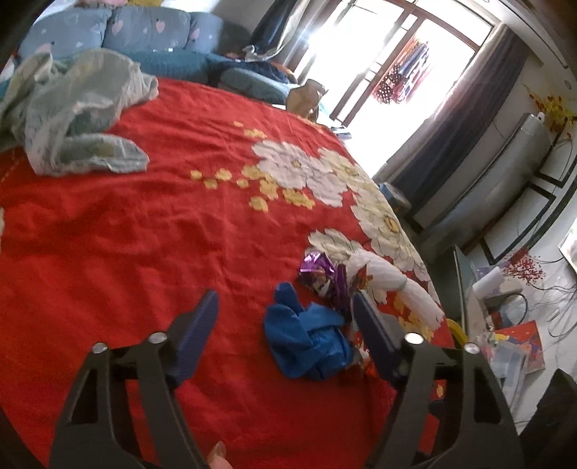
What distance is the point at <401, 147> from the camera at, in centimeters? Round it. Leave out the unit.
174
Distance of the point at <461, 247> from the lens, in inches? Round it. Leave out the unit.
61
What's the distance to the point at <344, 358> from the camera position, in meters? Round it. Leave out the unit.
0.14
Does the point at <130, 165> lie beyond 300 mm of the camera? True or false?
false
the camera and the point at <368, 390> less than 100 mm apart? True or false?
false
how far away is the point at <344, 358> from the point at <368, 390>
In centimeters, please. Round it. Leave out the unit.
5
